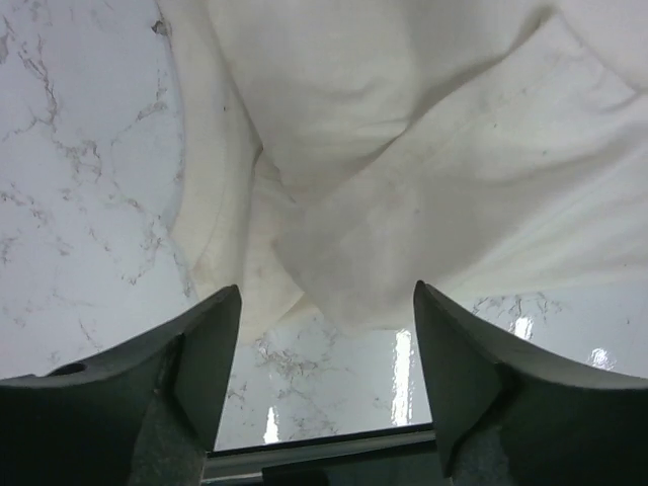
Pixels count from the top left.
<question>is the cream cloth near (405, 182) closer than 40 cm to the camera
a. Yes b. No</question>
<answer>a</answer>
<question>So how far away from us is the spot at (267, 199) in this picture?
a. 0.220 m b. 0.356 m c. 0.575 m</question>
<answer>a</answer>
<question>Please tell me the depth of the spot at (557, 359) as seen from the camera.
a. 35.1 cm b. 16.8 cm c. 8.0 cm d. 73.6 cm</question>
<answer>c</answer>
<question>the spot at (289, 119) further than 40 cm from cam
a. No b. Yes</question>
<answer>a</answer>
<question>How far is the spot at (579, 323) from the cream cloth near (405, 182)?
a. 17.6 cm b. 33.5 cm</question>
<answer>a</answer>
